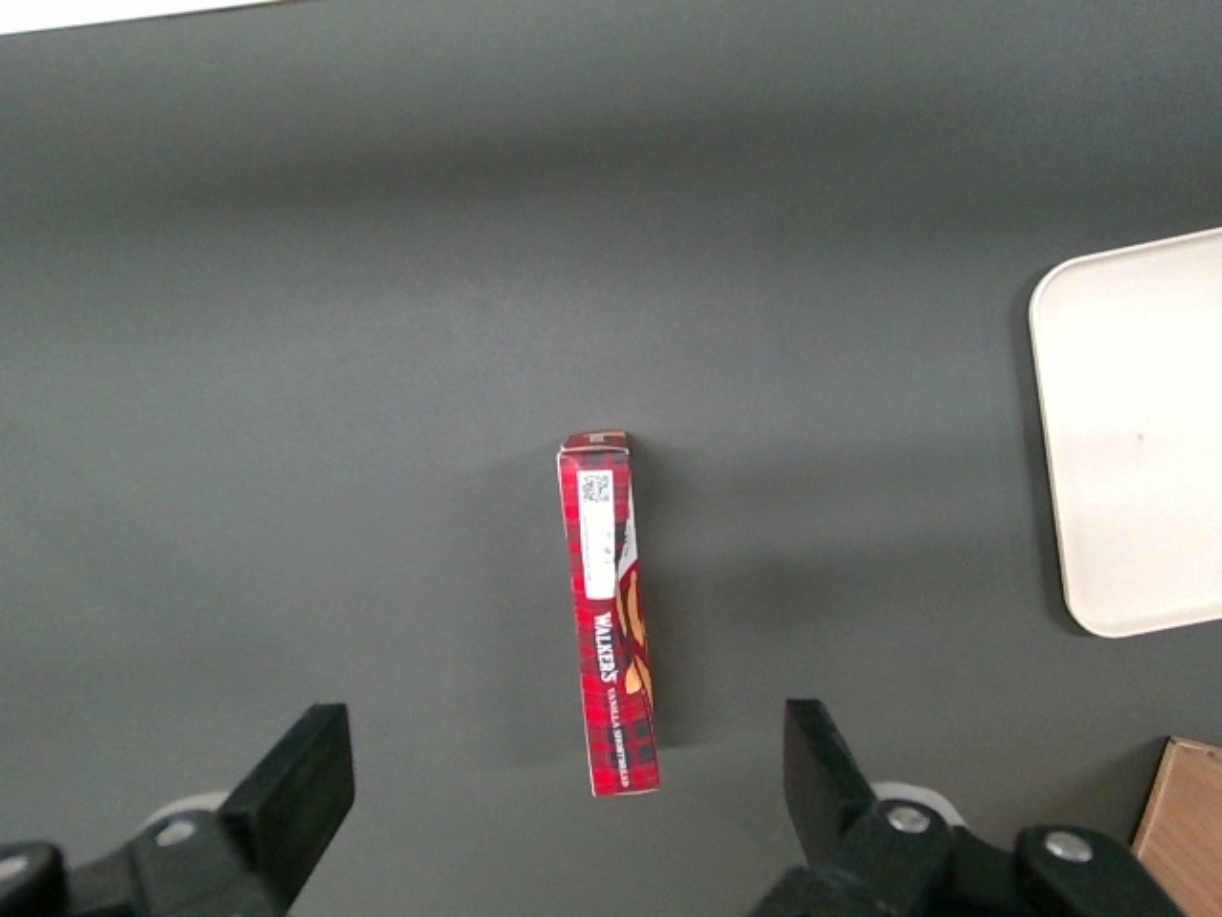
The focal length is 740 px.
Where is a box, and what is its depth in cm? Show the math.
Pixel: (611, 614)
Opposite edges: (590, 432), (626, 793)
Span in the image = sqrt((626 - 590)^2 + (793 - 432)^2) = 363 px
Actual span: about 22.6 cm
Depth = focal length * actual span / span in the image = 740 * 22.6 / 363 = 46.1 cm
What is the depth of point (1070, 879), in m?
0.089
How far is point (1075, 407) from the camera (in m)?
0.505
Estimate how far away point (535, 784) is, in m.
0.557
